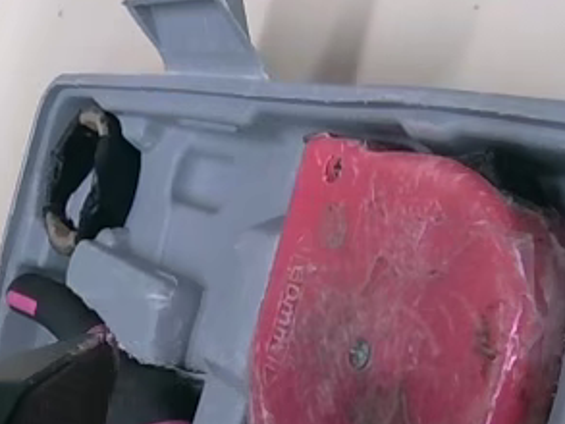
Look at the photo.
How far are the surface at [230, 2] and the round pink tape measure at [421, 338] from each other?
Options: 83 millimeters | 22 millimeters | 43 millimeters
83 millimeters
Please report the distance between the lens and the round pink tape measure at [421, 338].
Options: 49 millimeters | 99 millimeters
99 millimeters
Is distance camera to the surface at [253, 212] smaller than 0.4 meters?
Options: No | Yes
Yes
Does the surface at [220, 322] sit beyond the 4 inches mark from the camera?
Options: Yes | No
Yes
